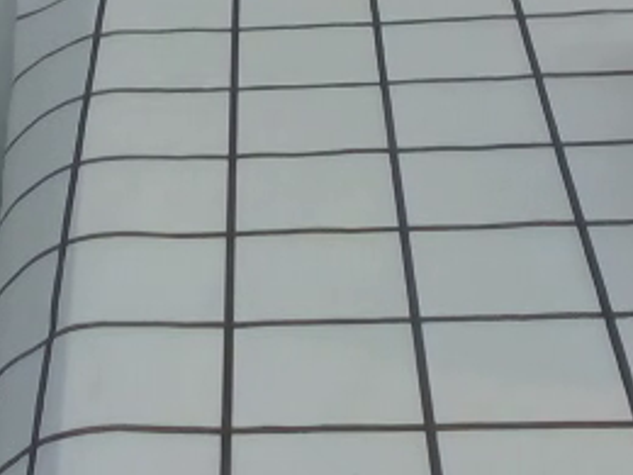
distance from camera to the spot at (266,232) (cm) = 41.5
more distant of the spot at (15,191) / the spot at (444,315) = spot at (15,191)
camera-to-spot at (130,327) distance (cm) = 38.2
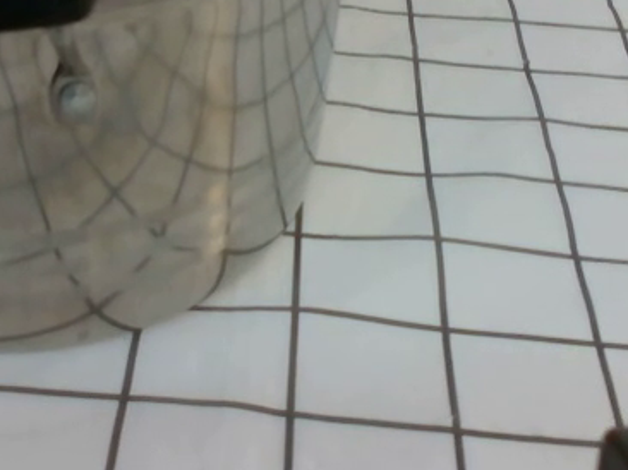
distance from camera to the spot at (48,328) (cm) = 29.6
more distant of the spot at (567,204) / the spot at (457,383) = spot at (567,204)
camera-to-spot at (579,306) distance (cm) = 34.2
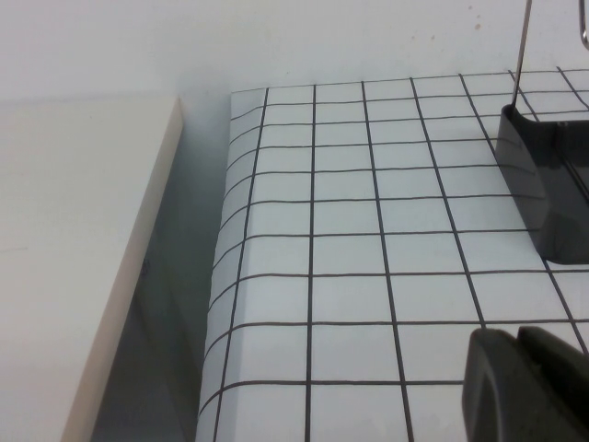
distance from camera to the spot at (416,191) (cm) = 41.3
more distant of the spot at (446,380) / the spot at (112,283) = spot at (112,283)
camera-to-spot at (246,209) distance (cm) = 41.8
